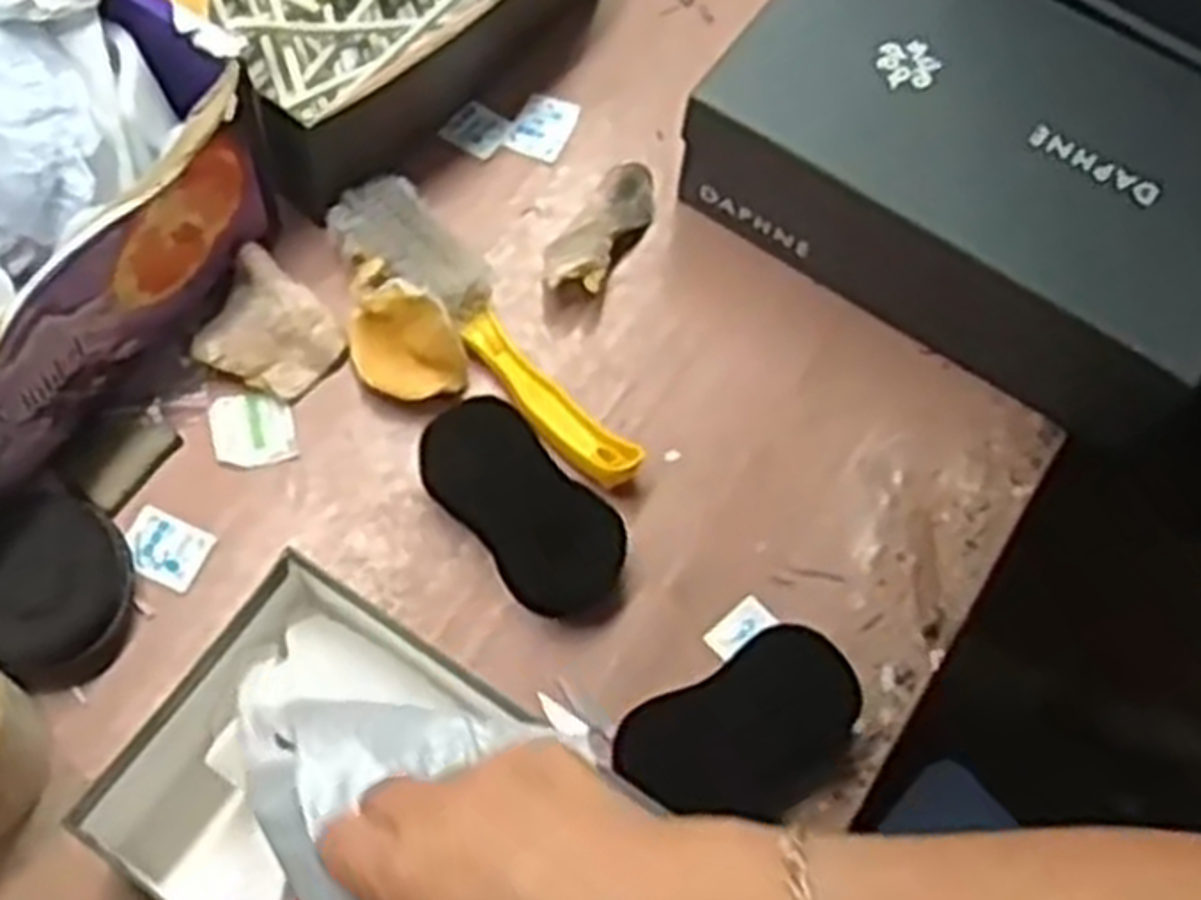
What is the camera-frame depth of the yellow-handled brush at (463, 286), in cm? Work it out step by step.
Edge pixels: (347, 192), (621, 488)
Real span across the view: about 22.4 cm
Apparent span = sqrt((621 - 347)^2 + (488 - 192)^2) = 403 px
Focal length: about 1390 px
Depth = focal length * real span / apparent span = 1390 * 22.4 / 403 = 77.3 cm
